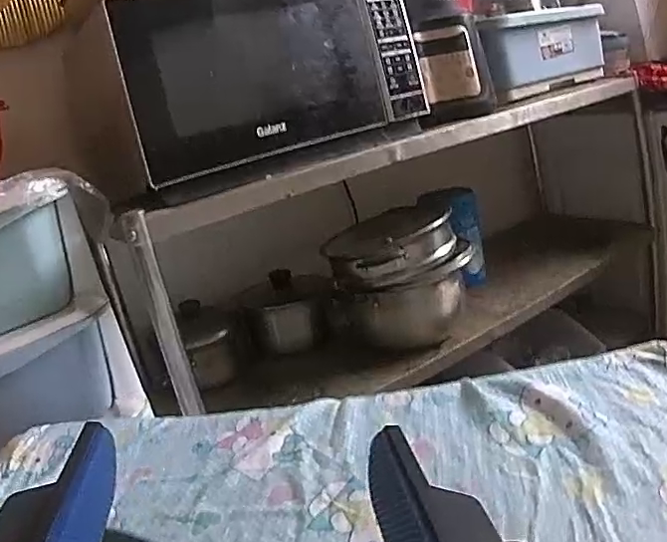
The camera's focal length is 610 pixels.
Q: How much further away from here is the spot at column 341, row 535 than the spot at column 43, row 538?
A: about 34.4 centimeters
Q: How much further away from here is the spot at column 462, row 364 than the spot at column 101, row 0?
A: about 44.9 centimeters
Q: How much further away from here is the spot at column 347, row 211 than the spot at column 95, row 356?
A: about 55.0 centimeters
Q: Let me know the depth of the spot at column 343, row 331.
A: about 111.7 centimeters
Q: I'd like to know the distance between the spot at column 341, row 535 and the spot at column 43, row 538.
A: about 38.0 centimeters
Q: Now find how far the spot at column 343, row 331 is from the spot at column 462, row 364.
A: about 23.1 centimeters
